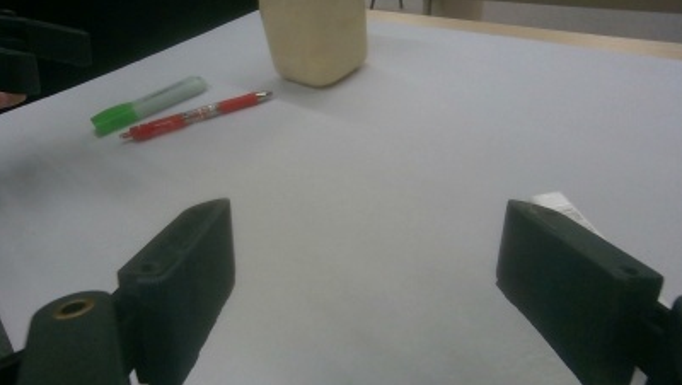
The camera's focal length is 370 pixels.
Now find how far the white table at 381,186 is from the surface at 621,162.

15.8 centimeters

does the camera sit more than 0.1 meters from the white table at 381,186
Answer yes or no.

yes

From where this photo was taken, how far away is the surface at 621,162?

24.7 centimeters

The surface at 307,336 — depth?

18.0 centimeters

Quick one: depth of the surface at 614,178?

23.7 centimeters

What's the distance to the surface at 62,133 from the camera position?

36.9 centimeters

